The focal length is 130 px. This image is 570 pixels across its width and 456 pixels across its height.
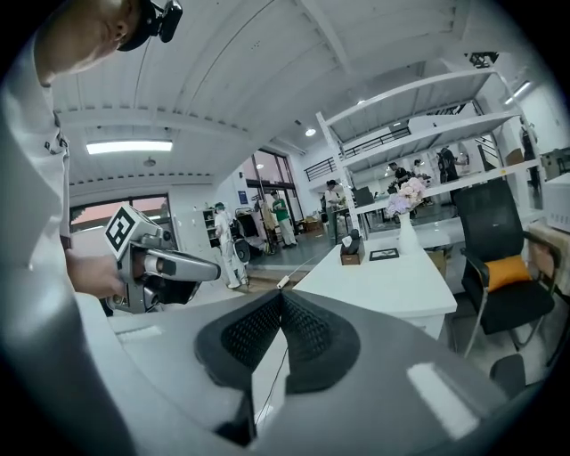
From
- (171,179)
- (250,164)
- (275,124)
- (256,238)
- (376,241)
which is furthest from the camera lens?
(250,164)

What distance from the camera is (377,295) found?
1.204 feet

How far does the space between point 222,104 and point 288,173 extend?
199.10 inches

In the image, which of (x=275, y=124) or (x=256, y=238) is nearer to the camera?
(x=275, y=124)

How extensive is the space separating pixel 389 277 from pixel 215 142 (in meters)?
2.968

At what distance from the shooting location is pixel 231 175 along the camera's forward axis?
3.986 meters

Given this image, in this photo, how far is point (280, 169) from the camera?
5956mm

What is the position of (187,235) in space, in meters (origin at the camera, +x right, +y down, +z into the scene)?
(-1.960, 0.259, 2.468)

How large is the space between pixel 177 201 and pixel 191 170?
2.696 feet

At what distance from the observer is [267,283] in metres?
2.277

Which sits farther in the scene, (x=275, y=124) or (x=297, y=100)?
(x=275, y=124)

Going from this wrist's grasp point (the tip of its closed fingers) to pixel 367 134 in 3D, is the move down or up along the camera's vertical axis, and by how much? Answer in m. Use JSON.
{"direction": "up", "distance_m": 1.125}

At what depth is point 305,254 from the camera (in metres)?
2.857

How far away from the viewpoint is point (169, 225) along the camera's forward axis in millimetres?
2733

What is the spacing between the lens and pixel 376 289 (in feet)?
1.313

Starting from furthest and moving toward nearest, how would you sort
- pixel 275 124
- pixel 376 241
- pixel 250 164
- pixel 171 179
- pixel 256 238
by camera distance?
pixel 250 164
pixel 256 238
pixel 171 179
pixel 275 124
pixel 376 241

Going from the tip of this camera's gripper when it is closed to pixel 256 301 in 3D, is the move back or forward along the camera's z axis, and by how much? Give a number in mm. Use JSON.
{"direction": "back", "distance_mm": 22}

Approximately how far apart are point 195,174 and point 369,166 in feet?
12.216

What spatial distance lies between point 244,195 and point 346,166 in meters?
3.621

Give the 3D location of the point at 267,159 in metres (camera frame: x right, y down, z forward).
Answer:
(-0.627, -2.782, 5.594)

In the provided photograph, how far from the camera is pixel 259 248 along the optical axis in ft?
13.076

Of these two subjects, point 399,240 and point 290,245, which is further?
point 290,245

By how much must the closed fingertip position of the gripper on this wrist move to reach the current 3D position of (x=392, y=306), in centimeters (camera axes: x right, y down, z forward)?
(32.7, 19.0, 18.2)

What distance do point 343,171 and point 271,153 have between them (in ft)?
18.420

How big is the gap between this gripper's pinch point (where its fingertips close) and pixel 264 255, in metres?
3.902

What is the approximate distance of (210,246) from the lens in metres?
2.813

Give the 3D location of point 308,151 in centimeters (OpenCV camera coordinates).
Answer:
(141.1, -377.6, 659.0)
